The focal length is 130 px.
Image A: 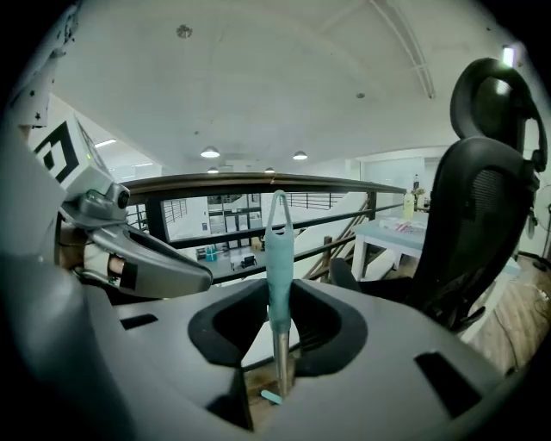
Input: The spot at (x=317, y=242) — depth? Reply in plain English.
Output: From where the picture was taken, the spot at (x=317, y=242) is about 288 centimetres away.
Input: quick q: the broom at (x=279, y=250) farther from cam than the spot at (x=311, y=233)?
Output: no
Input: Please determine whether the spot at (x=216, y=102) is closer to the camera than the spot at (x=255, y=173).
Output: no
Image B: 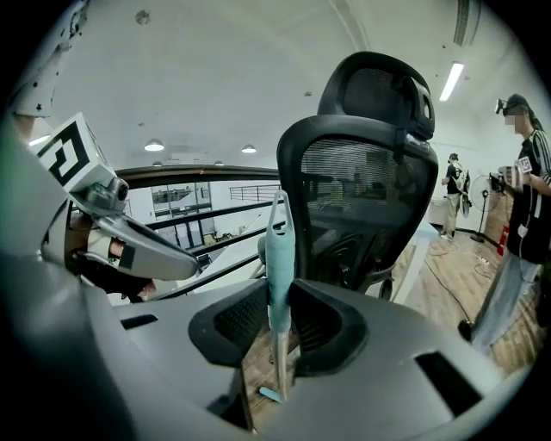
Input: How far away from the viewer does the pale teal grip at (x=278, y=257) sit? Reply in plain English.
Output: Along the camera's viewing axis, the pale teal grip at (x=278, y=257) is 10 centimetres out.
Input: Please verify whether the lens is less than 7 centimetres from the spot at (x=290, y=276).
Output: no
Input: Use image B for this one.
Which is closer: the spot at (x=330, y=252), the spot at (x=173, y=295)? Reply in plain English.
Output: From the camera's viewpoint, the closer of the spot at (x=330, y=252) and the spot at (x=173, y=295) is the spot at (x=330, y=252).
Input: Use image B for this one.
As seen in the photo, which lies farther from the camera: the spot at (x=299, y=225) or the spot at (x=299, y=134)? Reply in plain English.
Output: In terms of distance to the camera, between the spot at (x=299, y=225) and the spot at (x=299, y=134) the larger belongs to the spot at (x=299, y=225).
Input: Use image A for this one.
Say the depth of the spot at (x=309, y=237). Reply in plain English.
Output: From where the picture was taken, the spot at (x=309, y=237) is about 285 centimetres away.
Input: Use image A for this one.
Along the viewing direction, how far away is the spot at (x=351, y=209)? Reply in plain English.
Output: The spot at (x=351, y=209) sits 320 centimetres from the camera.
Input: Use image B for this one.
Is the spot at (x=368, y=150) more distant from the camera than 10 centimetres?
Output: yes
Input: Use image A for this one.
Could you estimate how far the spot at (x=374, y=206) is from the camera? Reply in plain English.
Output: The depth of the spot at (x=374, y=206) is 99 centimetres.
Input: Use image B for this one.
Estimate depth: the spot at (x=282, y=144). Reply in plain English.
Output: Seen from the camera, the spot at (x=282, y=144) lies at a depth of 20 centimetres.
